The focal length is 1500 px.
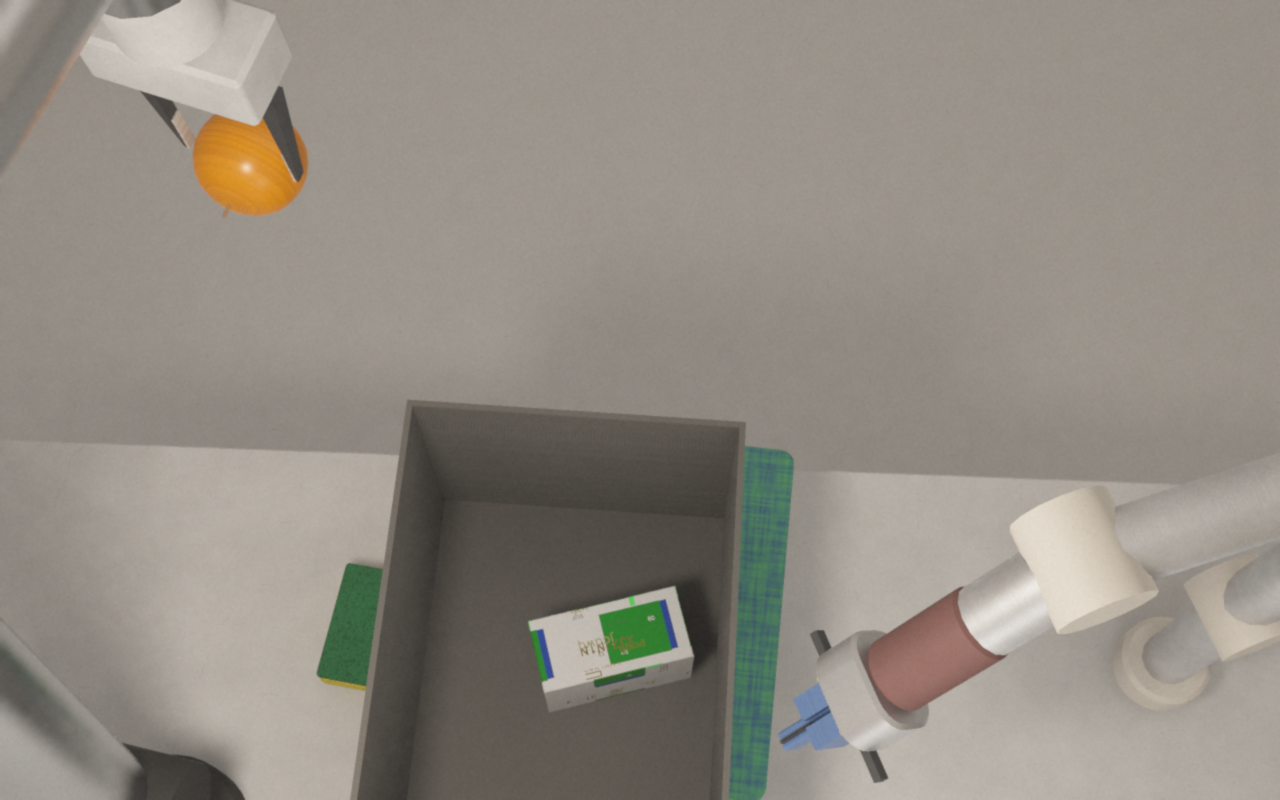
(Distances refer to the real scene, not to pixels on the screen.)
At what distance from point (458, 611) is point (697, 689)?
0.218 metres

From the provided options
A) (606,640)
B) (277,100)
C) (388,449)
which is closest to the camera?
(277,100)

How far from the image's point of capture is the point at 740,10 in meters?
2.401

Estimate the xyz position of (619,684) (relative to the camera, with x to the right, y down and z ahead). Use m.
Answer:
(-0.017, 0.235, 1.242)

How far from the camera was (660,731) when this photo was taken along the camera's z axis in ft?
4.161

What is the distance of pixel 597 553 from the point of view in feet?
4.361

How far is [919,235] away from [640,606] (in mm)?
1170

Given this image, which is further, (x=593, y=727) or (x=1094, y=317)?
(x=1094, y=317)

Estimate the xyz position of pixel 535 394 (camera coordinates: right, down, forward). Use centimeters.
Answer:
(-14.9, -0.8, 213.8)

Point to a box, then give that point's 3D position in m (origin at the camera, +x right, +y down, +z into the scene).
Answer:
(612,648), at (-0.022, 0.201, 1.216)

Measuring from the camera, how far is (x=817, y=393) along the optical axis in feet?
7.021

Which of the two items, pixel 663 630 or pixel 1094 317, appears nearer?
pixel 663 630

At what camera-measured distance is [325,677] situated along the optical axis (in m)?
1.259

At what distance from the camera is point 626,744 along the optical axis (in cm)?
126.4

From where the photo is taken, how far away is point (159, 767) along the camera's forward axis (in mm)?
1066

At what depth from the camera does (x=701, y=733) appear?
1268 millimetres

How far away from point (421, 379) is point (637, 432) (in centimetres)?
102.8

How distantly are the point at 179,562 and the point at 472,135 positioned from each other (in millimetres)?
1133
